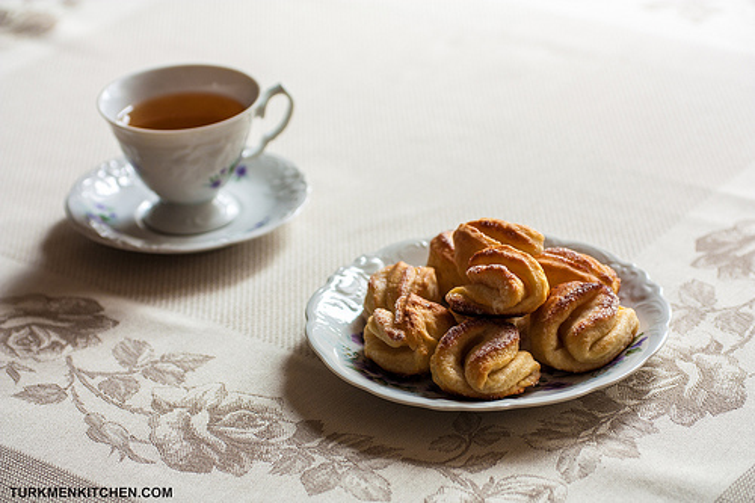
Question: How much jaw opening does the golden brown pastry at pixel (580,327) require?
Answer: Probably around 53 millimetres.

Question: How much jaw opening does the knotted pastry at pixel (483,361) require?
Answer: Probably around 51 millimetres.

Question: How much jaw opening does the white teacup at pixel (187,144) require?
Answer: Probably around 101 millimetres.

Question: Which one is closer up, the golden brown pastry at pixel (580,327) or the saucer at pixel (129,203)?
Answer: The golden brown pastry is closer.

